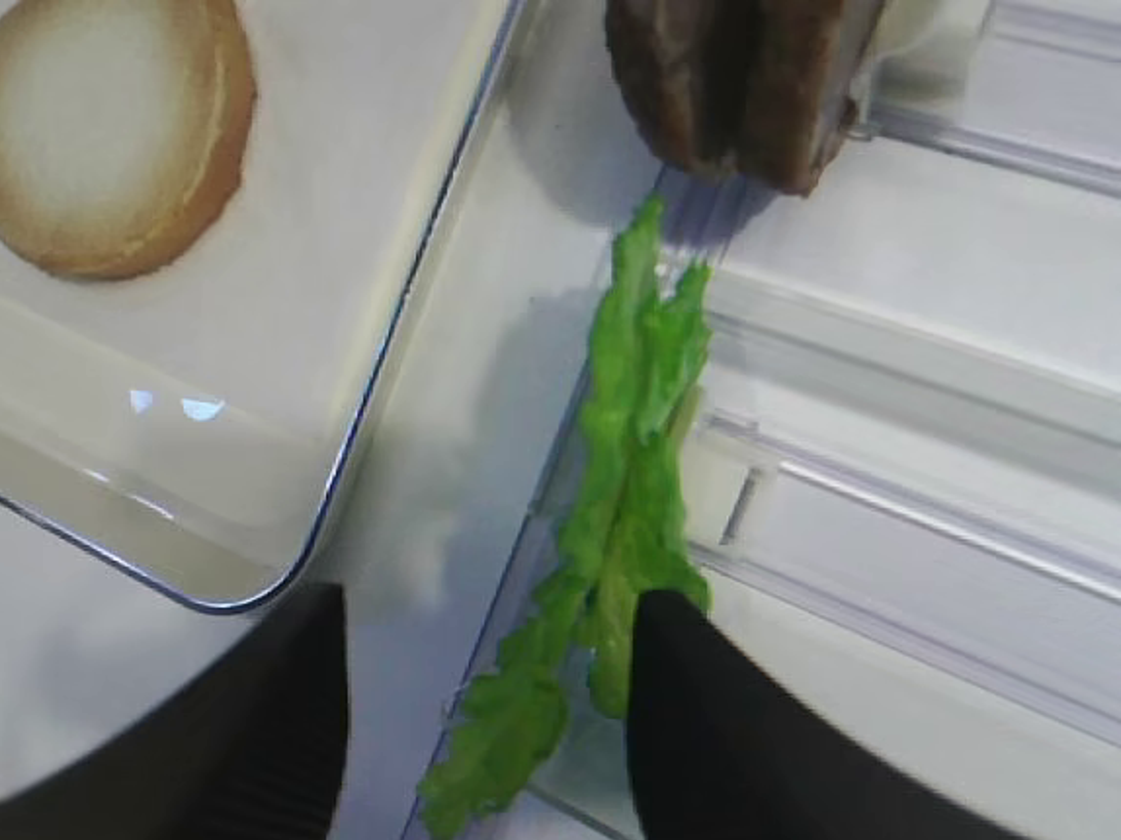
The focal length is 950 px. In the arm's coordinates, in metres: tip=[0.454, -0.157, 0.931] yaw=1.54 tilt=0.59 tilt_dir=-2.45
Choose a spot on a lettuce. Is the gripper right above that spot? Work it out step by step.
Lettuce: pixel (623, 512)
Going straight down, the gripper lands at: (693, 570)
Error right in the picture ≈ 0.009 m, ignoring height (the point only appears left of the landing spot because of the viewpoint)
Error up in the picture ≈ 0.015 m
Picture right, in the arm's axes = (cos(yaw), sin(yaw)) = (cos(1.54), sin(1.54)) = (0.031, 1.000)
Picture up, in the arm's axes = (-sin(yaw), cos(yaw)) = (-1.000, 0.031)
Move = error right × picture right + error up × picture up = 0.009 × (0.031, 1.000) + 0.015 × (-1.000, 0.031) = (-0.015, 0.009) m
Target = tip + move = (0.454, -0.157) + (-0.015, 0.009) = (0.439, -0.148) m
Distance to move = √((-0.015)² + 0.009²) = 0.017 m
Lined up (within 0.02 m)? 0.017 < 0.02, so yes
